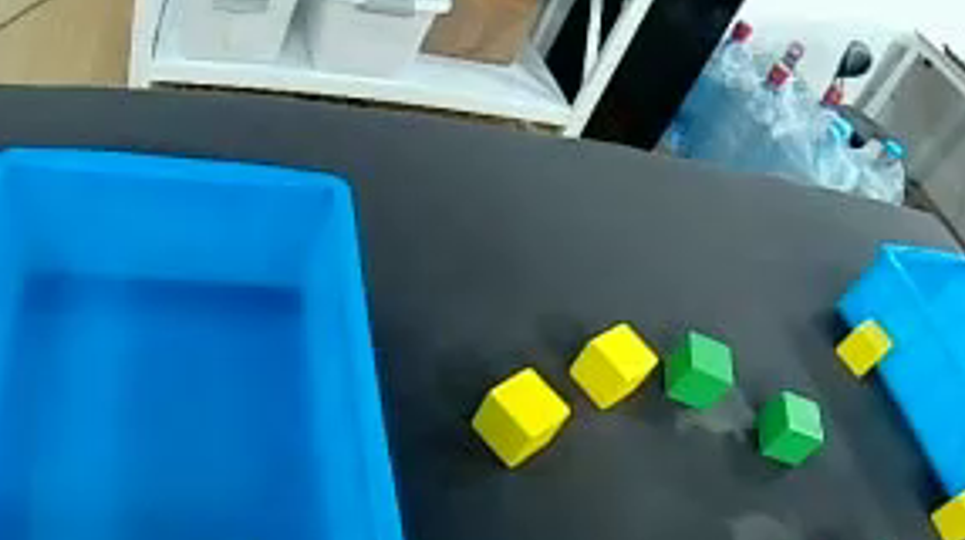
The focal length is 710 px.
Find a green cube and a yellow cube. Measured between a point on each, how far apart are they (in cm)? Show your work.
Green cube: pixel (787, 420), depth ≈ 40.1 cm
Yellow cube: pixel (524, 413), depth ≈ 32.9 cm
Difference across the image ≈ 16.0 cm
Depth difference = 40.1 - 32.9 = 7.2 cm
Straight-line distance = sqrt(difference across the image^2 + depth difference^2) = sqrt(16.0^2 + 7.2^2) = 17.5 cm
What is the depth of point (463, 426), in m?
0.34
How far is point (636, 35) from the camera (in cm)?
180.8
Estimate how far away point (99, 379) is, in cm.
27.6
